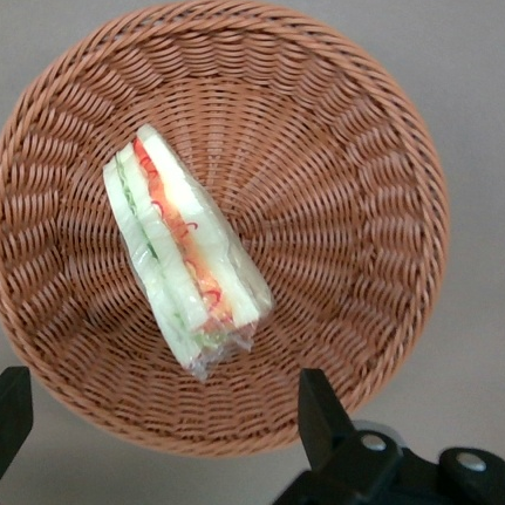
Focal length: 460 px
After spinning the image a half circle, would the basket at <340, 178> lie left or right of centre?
left
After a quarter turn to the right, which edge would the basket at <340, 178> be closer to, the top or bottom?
bottom
